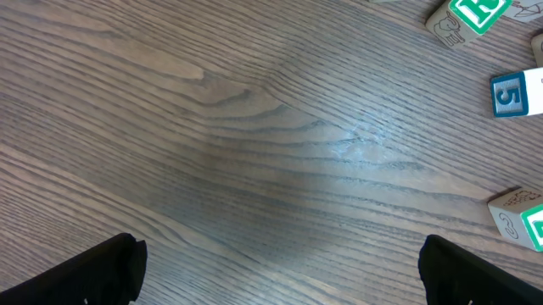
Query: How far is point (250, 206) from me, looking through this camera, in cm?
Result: approximately 22.2 cm
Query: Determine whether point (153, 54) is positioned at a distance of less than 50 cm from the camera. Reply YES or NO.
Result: YES
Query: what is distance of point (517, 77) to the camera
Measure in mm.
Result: approximately 181 mm
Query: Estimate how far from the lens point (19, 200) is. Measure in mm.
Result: approximately 232 mm
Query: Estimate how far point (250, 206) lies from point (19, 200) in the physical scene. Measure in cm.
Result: approximately 19.7 cm
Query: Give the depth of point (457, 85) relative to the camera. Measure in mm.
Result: approximately 209 mm
